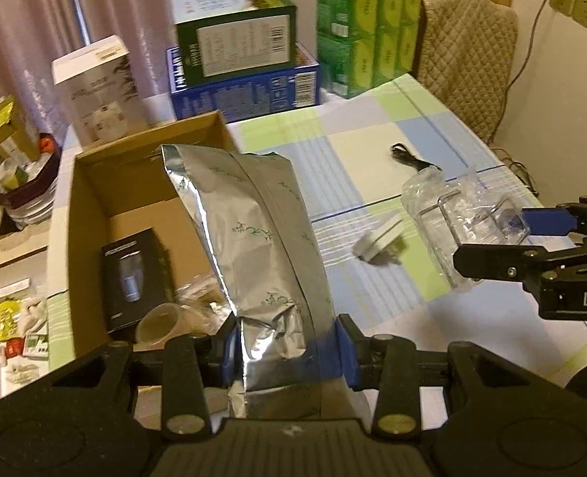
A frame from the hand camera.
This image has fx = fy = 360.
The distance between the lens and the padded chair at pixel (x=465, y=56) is thirty-four inches.
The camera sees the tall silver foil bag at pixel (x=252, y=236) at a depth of five inches.
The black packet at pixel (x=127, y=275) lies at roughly sixteen inches from the camera.
